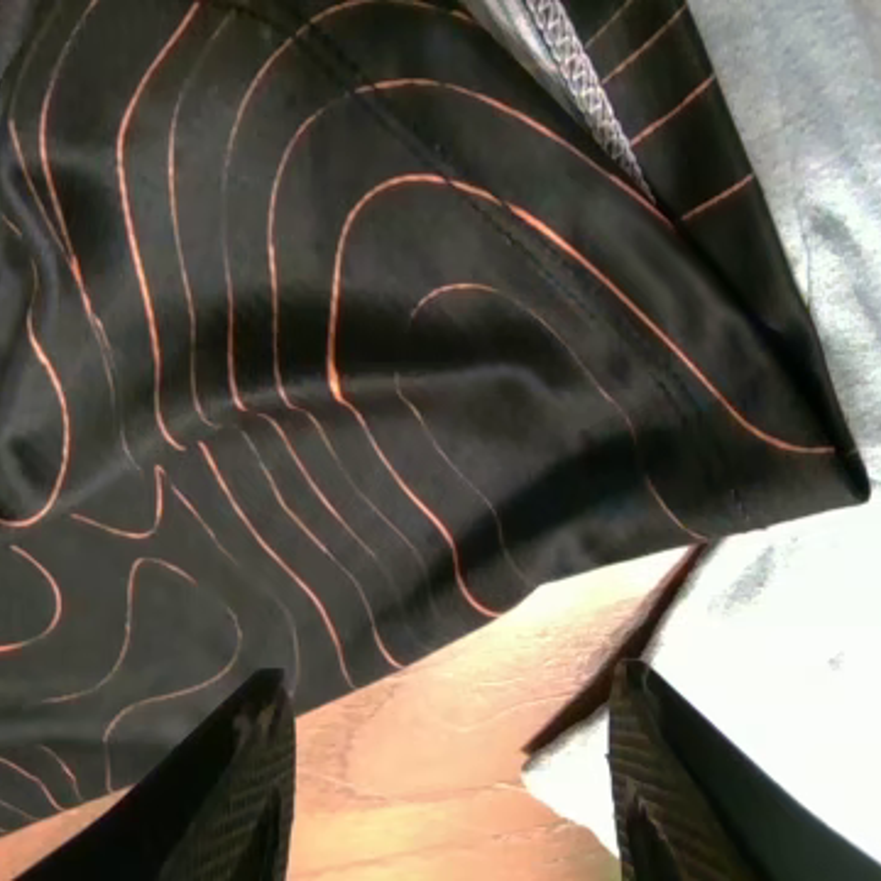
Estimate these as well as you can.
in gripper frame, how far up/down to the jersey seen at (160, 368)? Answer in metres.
0.021 m up

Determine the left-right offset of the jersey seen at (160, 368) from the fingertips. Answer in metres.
0.054 m to the left

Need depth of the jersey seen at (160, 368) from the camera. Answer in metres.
Roughly 0.148 m

